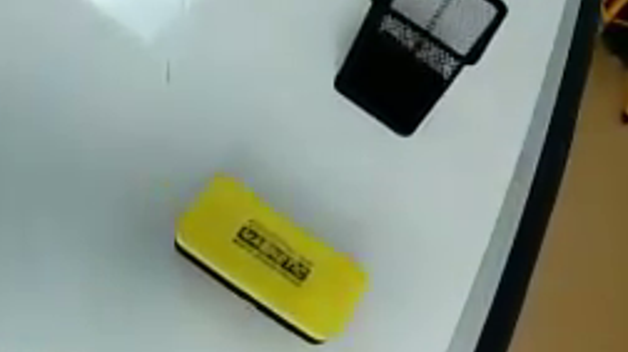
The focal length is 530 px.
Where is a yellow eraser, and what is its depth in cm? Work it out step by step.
Pixel: (233, 233)
Edge pixels: (192, 206), (351, 314)
Apparent size = √((351 − 192)² + (314 − 206)²) = 192 px
Actual size ≈ 10.8 cm
Distance from the camera = focal length × actual size ÷ apparent size = 530 × 10.8 ÷ 192 = 29.8 cm
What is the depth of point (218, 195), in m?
0.291
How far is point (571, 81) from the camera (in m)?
0.503
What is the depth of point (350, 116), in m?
0.383
